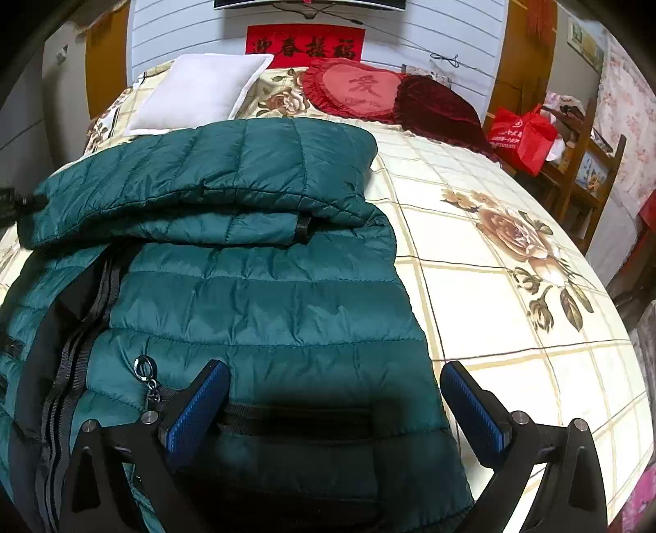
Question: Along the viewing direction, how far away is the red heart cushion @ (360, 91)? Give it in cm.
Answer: approximately 74 centimeters

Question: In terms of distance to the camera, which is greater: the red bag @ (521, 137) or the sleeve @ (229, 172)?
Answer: the red bag

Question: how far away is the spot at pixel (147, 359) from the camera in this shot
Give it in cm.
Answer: approximately 10 centimeters

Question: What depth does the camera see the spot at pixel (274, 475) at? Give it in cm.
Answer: approximately 8 centimeters

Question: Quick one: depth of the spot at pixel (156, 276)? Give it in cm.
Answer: approximately 14 centimeters

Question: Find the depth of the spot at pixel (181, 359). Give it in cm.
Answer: approximately 11 centimeters

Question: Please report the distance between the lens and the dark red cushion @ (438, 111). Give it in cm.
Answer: approximately 79 centimeters

